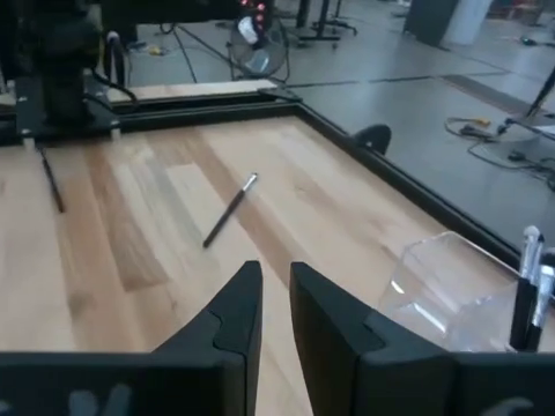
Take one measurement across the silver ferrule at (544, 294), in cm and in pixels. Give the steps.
True size ≈ 3.8 cm
Endpoints: (540, 326), (549, 267)
Size in pixels = √((549 − 540)² + (326 − 267)²) = 60 px
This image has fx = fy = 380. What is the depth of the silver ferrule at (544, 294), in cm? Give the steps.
Distance from the camera = focal length × true size / size in pixels = 380 × 3.8 / 60 = 24.1 cm
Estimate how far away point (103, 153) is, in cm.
48.1
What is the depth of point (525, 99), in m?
3.376
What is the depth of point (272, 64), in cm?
323.4
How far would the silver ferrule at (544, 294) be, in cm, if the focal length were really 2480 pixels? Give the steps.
Distance from the camera = focal length × true size / size in pixels = 2480 × 3.8 / 60 = 157.1 cm
